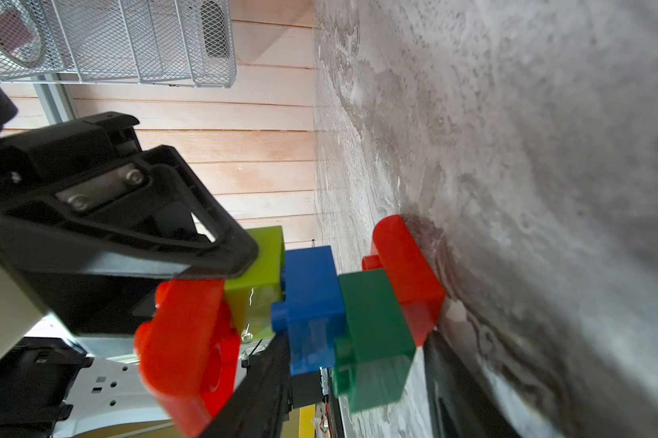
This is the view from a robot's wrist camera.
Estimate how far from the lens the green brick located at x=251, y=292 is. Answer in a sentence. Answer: It's roughly 4 inches from the lens.
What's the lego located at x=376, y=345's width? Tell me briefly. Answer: Best guess: 1 inch.
